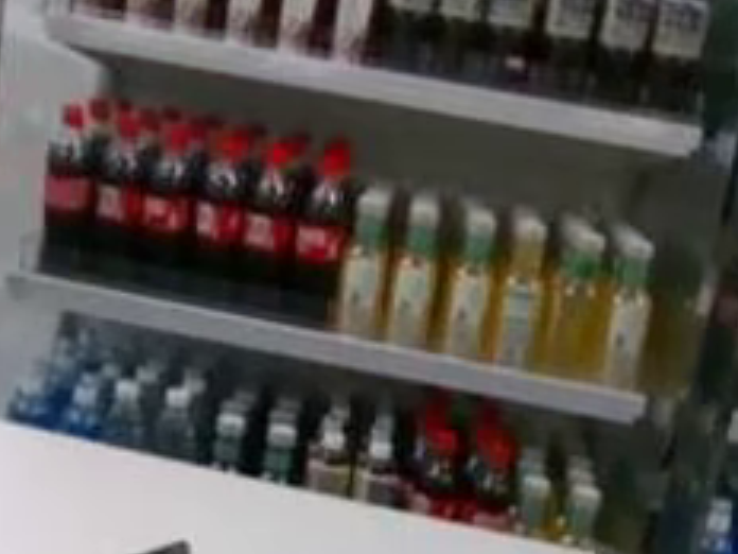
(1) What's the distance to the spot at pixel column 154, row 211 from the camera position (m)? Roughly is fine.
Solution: 1.43
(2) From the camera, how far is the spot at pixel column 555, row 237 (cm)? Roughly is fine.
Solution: 151
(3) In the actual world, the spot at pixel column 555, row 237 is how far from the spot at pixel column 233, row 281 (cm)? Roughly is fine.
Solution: 46
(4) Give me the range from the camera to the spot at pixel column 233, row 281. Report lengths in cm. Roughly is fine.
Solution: 146
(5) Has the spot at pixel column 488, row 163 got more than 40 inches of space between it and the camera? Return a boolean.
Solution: True
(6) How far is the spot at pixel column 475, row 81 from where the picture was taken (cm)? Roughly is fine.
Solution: 142
